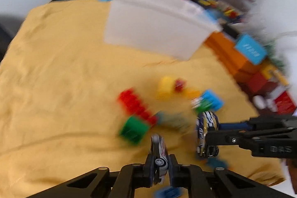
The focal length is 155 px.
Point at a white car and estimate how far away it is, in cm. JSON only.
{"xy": [160, 156], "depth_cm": 14.0}
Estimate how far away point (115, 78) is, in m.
0.260
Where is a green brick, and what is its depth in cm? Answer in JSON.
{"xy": [133, 129], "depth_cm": 19.7}
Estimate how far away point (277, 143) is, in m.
0.110
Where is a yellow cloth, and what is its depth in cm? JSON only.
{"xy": [57, 79], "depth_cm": 20.7}
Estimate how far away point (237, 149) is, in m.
0.290
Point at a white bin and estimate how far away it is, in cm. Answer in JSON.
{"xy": [155, 21], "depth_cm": 28.3}
